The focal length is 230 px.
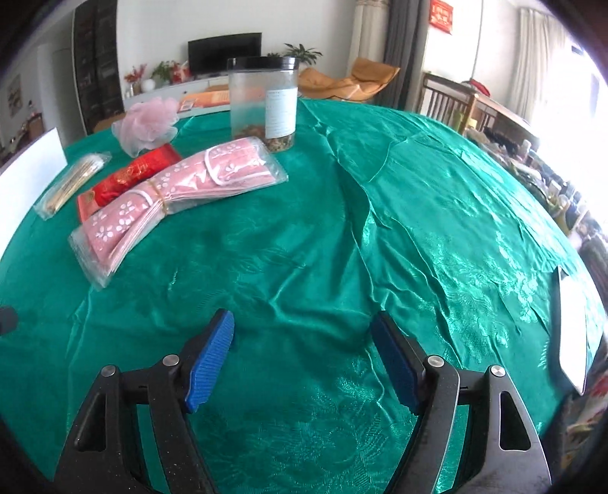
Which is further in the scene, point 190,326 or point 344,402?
point 190,326

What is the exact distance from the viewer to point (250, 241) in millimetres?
161

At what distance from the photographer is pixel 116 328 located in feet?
0.350

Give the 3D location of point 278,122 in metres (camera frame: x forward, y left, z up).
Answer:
(0.236, 0.025, 0.145)

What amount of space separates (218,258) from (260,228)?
0.039 m

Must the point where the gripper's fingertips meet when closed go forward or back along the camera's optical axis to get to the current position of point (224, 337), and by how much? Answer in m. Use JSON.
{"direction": "back", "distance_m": 0.032}

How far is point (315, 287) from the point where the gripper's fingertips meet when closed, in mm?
19

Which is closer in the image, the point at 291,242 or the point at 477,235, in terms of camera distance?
the point at 291,242

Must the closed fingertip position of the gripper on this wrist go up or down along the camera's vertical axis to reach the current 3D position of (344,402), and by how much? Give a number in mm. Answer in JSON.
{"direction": "down", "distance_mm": 35}

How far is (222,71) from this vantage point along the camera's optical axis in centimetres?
202.6

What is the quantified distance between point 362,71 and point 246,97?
229.2 cm

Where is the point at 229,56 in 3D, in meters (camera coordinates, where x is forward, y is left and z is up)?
(1.902, 0.815, 2.232)

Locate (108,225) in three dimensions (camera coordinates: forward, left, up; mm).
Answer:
(129, 141, 19)

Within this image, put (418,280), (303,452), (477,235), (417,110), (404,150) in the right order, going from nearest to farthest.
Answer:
1. (303,452)
2. (418,280)
3. (477,235)
4. (404,150)
5. (417,110)

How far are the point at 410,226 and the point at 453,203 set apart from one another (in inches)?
3.59

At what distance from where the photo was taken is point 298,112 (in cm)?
39.5

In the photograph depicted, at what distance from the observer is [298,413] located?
0.090m

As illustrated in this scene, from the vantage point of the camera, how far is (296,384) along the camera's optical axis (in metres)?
0.099

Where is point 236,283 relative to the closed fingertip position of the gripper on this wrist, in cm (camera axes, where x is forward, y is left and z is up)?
(0.8, 4.0, 1.7)

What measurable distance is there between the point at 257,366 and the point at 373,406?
0.061 meters

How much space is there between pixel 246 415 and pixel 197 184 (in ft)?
0.544

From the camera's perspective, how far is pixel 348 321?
0.123 meters

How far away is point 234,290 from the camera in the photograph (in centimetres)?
13.4

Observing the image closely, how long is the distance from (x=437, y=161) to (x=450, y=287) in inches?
9.79

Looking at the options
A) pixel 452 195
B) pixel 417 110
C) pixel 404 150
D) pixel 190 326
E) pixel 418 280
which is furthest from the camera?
pixel 417 110

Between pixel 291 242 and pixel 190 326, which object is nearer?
pixel 190 326

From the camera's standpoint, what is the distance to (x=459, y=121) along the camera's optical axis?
56.13 inches
